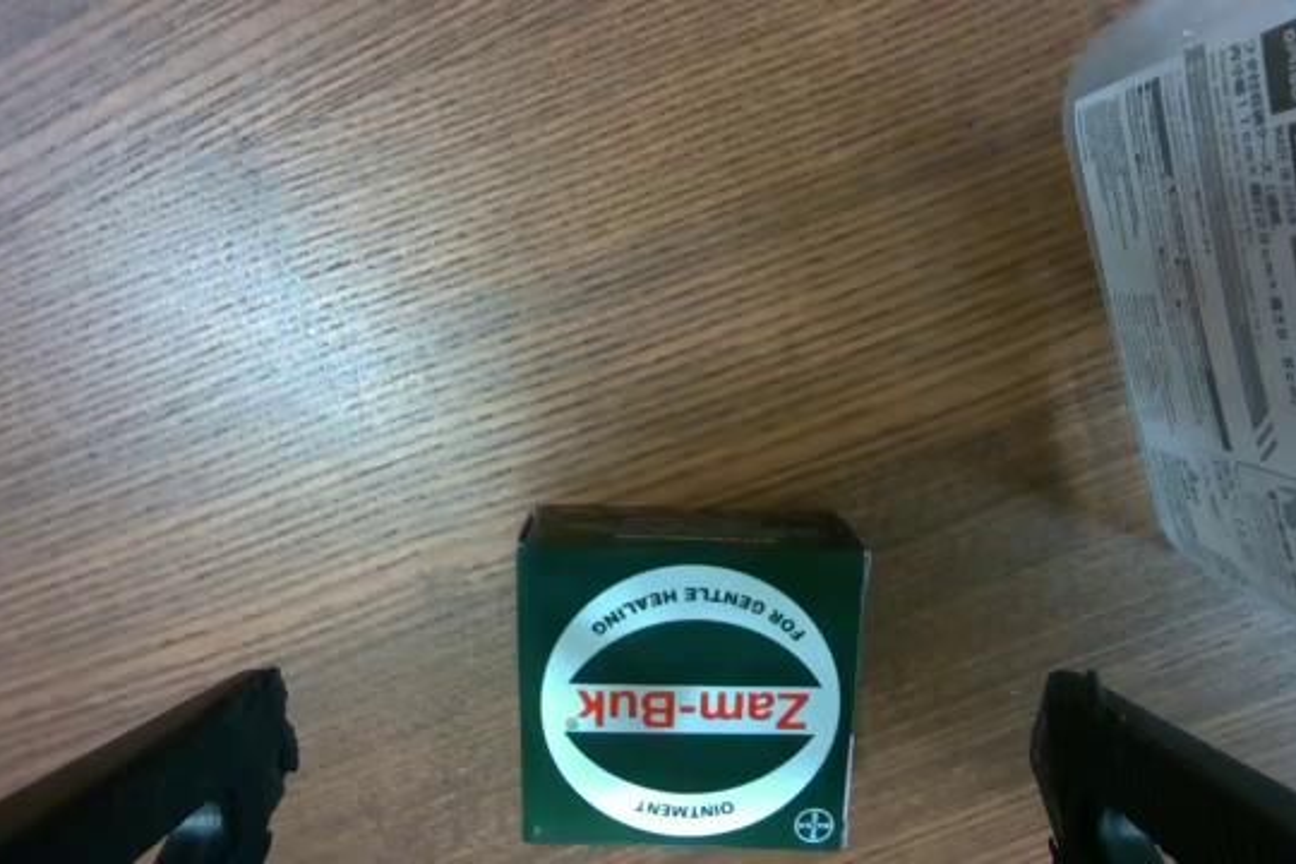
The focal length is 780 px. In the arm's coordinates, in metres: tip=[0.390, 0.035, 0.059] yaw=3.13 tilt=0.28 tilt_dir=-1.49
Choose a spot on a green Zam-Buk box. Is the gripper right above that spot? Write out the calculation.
Green Zam-Buk box: at (690, 608)
Going straight down, the gripper lands at: (668, 575)
Error right in the image ≈ 0.004 m
Error up in the image ≈ -0.006 m
Image right, in the arm's axes = (cos(yaw), sin(yaw)) = (cos(3.13), sin(3.13)) = (-1.000, 0.012)
Image up, in the arm's axes = (-sin(yaw), cos(yaw)) = (-0.012, -1.000)
Move = error right × image right + error up × image up = 0.004 × (-1.000, 0.012) + (-0.006) × (-0.012, -1.000) = (-0.004, 0.006) m
Goal = tip + move = (0.390, 0.035) + (-0.004, 0.006) = (0.386, 0.041) m
Length of the move = √((-0.004)² + 0.006²) = 0.007 m
Lined up (within 0.02 m)? 0.007 < 0.02, so yes
